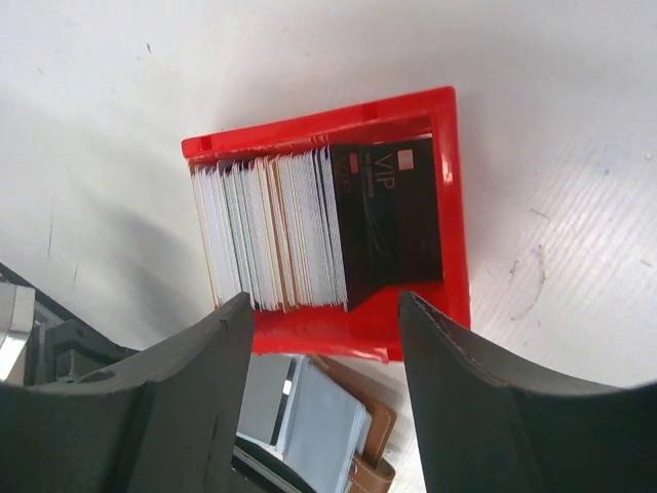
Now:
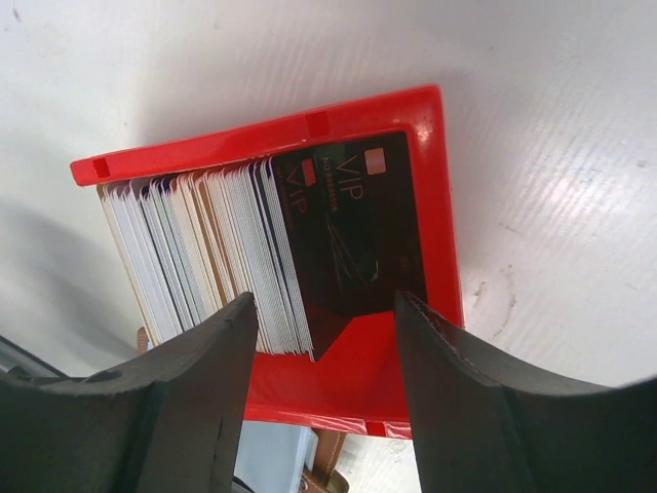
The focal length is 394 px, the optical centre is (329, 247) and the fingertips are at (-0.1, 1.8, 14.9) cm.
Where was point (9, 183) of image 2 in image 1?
[116, 187]
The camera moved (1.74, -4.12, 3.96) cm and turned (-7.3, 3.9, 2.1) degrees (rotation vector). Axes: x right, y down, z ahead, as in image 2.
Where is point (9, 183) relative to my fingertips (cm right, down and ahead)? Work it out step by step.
In image 1: (116, 187)
Lens distortion: small
Without the rotation = (116, 187) rotated by (7.3, -3.9, -2.1) degrees = (70, 140)
Disparity in x = 70 - 9 = 61 px
Pixels from centre = 70 - 329 = -259 px
Depth = (focal length × move right - pixels from centre × move ahead) / disparity = (394 × 1.74 - (-259) × 3.96) / 61 = (685.56 - (-1025.64)) / 61 = 1711.2 / 61 = 28.1 cm
Right of the camera ≈ -23.0 cm
Down from the camera ≈ -4.6 cm
Offset = (right, down, depth) - fingertips = (-23.0, -4.6, 28.1) - (-0.1, 1.8, 14.9) = (-22.9, -6.4, 13.2) cm
Between the fingers? no
